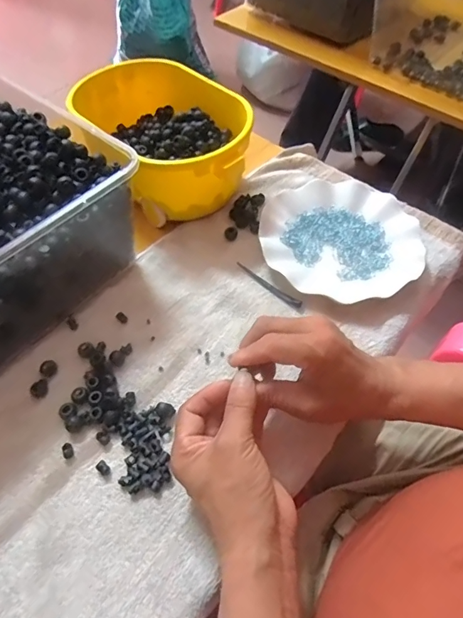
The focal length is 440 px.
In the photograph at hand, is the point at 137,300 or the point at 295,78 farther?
the point at 295,78

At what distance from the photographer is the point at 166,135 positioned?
54.4 cm

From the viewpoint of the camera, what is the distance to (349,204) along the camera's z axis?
0.547m

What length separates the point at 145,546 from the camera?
34.7 centimetres

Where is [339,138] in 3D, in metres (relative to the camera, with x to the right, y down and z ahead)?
(0.353, -0.555, 1.425)

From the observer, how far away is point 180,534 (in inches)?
13.79

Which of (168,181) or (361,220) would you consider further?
(361,220)

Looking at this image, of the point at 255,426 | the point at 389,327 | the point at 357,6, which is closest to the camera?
the point at 255,426

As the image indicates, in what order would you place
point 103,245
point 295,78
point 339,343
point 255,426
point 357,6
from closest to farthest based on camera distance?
point 339,343 → point 255,426 → point 103,245 → point 357,6 → point 295,78

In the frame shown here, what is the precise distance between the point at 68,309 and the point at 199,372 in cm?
16.4

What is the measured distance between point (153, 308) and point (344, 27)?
642 millimetres

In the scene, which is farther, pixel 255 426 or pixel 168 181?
pixel 168 181

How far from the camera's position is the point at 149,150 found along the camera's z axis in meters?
0.549

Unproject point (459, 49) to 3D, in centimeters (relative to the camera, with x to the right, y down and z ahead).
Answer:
(43.3, -49.1, 83.0)

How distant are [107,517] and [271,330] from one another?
204 millimetres

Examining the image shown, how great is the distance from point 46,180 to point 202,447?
27.8 centimetres

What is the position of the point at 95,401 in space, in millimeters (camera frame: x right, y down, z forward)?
(-125, 85, 403)

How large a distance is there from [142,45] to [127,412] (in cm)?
153.7

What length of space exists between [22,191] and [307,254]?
0.304 meters

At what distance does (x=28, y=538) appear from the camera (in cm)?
34.8

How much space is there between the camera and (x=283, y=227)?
527 mm

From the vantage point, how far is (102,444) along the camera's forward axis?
0.391 m

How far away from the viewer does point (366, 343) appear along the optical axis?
44.7 cm
